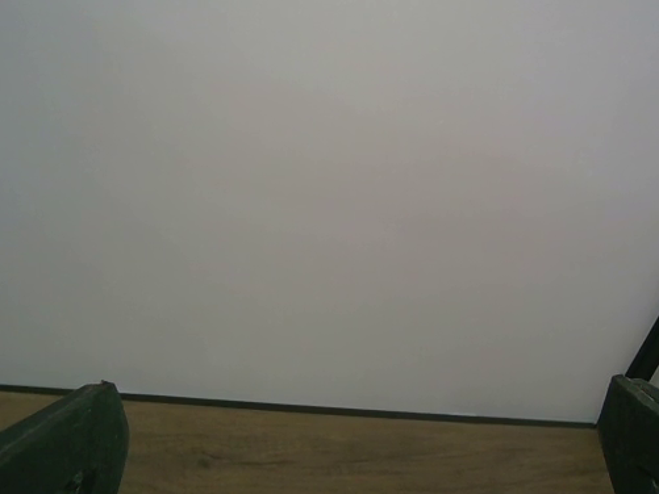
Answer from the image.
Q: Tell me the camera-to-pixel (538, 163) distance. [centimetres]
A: about 69.0cm
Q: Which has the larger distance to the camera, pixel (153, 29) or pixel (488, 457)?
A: pixel (488, 457)
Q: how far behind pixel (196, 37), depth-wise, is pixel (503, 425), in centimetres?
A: about 32.1cm
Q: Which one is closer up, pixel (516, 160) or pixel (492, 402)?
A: pixel (516, 160)
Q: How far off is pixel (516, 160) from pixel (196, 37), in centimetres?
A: about 43.0cm
